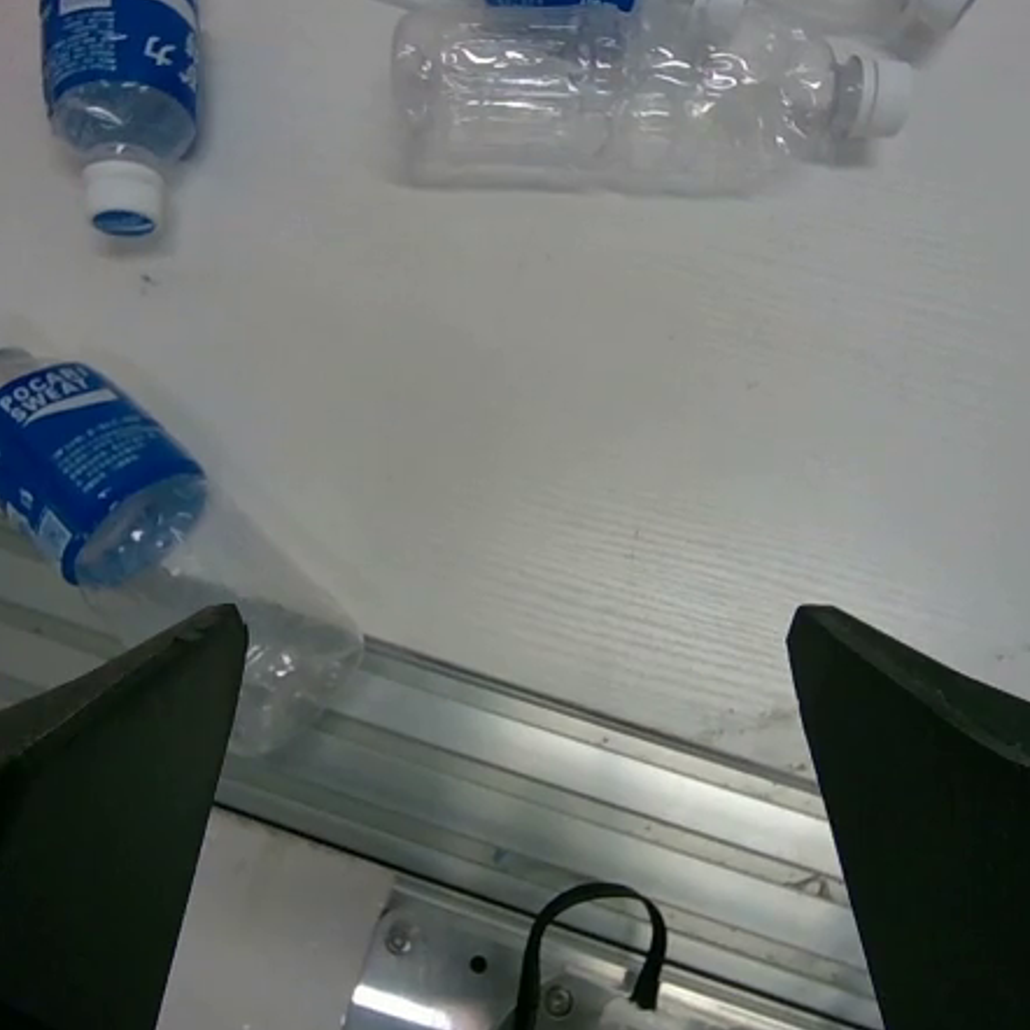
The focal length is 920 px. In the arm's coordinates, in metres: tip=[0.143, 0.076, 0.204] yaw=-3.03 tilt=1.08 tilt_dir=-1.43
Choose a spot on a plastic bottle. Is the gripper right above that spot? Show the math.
Plastic bottle: at (593, 96)
Spot straight below the gripper: (549, 670)
Offset right in the picture ~ 0.024 m
Offset up in the picture ~ 0.254 m
Picture right, in the arm's axes = (cos(yaw), sin(yaw)) = (cos(-3.03), sin(-3.03)) = (-0.994, -0.111)
Picture up, in the arm's axes = (-sin(yaw), cos(yaw)) = (0.111, -0.994)
Move = offset right * picture right + offset up * picture up = 0.024 * (-0.994, -0.111) + 0.254 * (0.111, -0.994) = (0.004, -0.255) m
New position = tip + move = (0.143, 0.076) + (0.004, -0.255) = (0.147, -0.179) m
Distance to move = sqrt(0.004**2 + (-0.255)**2) = 0.255 m
Lined up (within 0.02 m)? 0.255 >= 0.02, so no
